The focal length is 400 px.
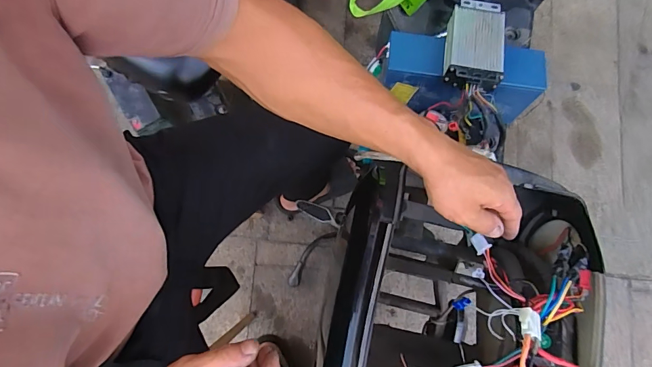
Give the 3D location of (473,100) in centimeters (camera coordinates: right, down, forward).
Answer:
(22.8, -12.7, 60.5)

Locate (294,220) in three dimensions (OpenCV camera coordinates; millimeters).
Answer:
(-80, 98, 1050)

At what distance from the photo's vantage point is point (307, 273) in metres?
1.044

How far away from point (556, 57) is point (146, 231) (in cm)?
115.0

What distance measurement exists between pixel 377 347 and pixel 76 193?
1.532ft

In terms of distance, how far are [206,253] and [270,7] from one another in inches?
13.75

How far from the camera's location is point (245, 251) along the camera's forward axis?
3.427ft

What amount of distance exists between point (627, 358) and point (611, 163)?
503 mm

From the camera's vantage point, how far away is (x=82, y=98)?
0.288 m

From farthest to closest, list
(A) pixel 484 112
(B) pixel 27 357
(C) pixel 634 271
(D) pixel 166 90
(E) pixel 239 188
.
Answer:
(C) pixel 634 271 > (D) pixel 166 90 > (A) pixel 484 112 > (E) pixel 239 188 > (B) pixel 27 357

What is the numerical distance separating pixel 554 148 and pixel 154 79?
99.7 cm

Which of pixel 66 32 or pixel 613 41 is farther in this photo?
pixel 613 41

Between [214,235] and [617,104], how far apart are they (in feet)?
3.725

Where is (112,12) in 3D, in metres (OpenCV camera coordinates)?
(-0.127, -0.102, 0.244)

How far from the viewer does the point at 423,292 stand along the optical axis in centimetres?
101.4

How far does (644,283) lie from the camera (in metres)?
1.006

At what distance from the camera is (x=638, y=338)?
0.994m

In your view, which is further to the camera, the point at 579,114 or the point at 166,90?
the point at 579,114

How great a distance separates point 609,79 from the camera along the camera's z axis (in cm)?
108.4

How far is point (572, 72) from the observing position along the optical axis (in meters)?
1.086

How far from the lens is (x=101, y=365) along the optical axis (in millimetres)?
429

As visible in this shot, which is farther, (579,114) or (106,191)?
(579,114)

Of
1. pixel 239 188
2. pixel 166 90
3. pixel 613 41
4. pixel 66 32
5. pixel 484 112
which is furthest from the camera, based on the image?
pixel 613 41
